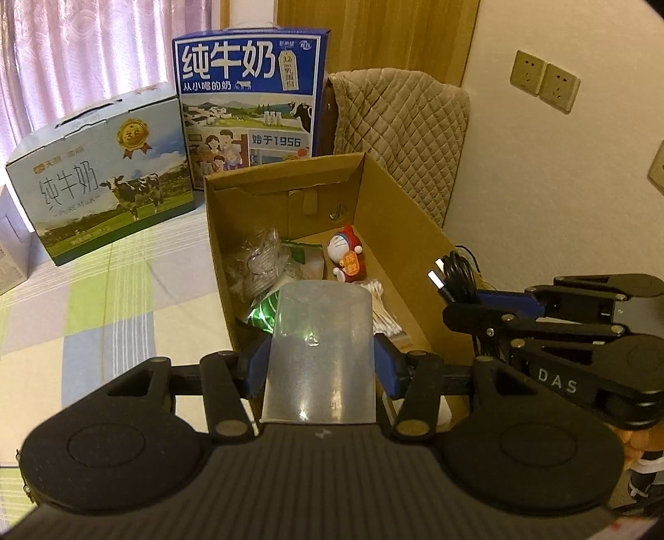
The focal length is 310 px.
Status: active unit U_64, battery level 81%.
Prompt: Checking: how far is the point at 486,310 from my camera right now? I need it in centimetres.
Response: The point at 486,310 appears at a camera distance of 15.7 centimetres.

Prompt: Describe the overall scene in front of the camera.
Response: A black gripper holds a translucent plastic container in front of a brown box with assorted small items inside. Milk cartons stand on a checked tablecloth to the left, and a quilted beige cover hangs over a chair behind the box. Another black gripper holding a bundle of dark cable reaches in from the right.

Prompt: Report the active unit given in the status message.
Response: U_64

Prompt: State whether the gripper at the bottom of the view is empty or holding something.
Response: Holding something

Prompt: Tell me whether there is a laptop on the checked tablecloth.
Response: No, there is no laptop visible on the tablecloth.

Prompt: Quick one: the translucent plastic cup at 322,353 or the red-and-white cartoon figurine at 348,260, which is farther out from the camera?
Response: For the red-and-white cartoon figurine at 348,260 versus the translucent plastic cup at 322,353, the deeper object is the red-and-white cartoon figurine.

